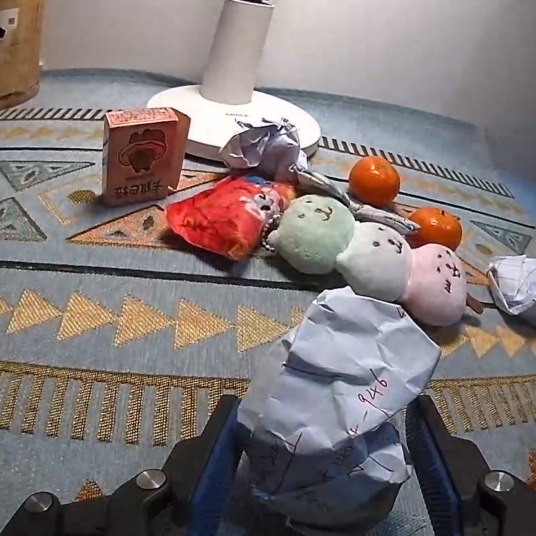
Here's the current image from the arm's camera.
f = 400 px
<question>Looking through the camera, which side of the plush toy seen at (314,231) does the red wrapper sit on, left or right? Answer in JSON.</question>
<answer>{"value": "left"}</answer>
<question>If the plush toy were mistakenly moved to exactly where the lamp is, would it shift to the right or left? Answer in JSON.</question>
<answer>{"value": "left"}</answer>
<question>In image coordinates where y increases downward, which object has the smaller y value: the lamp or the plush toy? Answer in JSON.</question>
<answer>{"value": "the lamp"}</answer>
